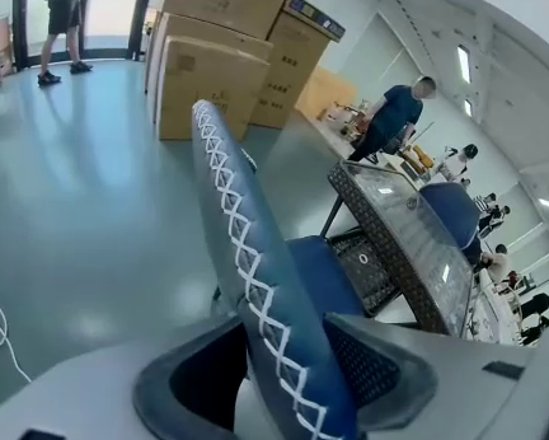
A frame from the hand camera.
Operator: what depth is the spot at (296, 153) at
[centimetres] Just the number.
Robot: 208.7
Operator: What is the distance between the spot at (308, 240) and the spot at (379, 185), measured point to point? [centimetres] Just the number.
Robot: 32.9
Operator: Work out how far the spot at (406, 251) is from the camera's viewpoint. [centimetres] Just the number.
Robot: 43.3
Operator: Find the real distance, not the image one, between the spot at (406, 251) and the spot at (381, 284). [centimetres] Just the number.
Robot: 49.3
